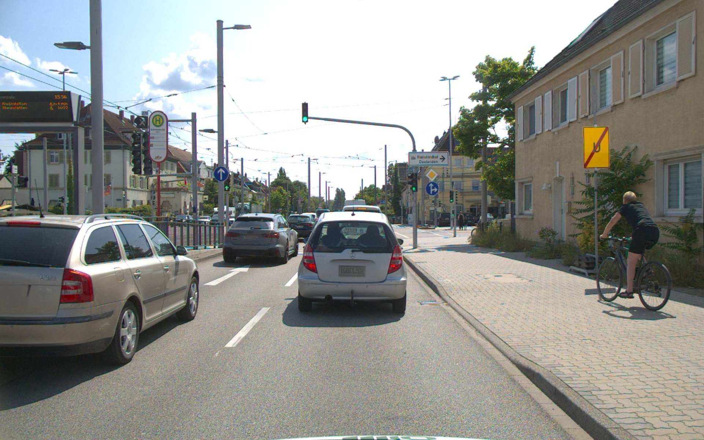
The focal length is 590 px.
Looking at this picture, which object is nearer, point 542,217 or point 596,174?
point 596,174

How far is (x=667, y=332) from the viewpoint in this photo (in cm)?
730

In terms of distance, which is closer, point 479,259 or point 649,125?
point 649,125

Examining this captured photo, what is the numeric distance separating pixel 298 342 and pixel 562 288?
21.1ft

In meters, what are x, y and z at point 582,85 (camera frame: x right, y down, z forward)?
(6.99, -3.87, 18.42)

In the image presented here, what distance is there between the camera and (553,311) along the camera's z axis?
917cm

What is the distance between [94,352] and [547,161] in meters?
18.8

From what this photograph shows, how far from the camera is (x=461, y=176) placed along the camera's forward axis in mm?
78715

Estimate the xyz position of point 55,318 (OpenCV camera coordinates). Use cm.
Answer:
(-249, 80, 486)

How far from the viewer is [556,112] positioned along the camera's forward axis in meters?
20.9

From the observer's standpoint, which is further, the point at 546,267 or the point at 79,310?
the point at 546,267

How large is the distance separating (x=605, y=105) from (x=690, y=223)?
5.97 metres

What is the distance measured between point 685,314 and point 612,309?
1.02 metres

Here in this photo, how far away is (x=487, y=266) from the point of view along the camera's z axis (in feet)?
51.6

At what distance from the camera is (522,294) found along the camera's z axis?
11.1 metres

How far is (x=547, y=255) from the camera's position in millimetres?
18260

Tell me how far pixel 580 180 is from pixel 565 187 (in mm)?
1309

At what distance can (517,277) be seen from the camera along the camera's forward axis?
525 inches

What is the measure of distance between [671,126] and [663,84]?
123 cm

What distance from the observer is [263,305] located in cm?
1000

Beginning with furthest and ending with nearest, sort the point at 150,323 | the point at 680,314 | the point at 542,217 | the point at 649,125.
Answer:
1. the point at 542,217
2. the point at 649,125
3. the point at 680,314
4. the point at 150,323

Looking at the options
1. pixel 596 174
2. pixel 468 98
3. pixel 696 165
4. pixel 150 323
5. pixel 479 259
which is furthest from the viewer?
pixel 468 98

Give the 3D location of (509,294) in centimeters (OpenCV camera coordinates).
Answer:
(286, 140, 1117)
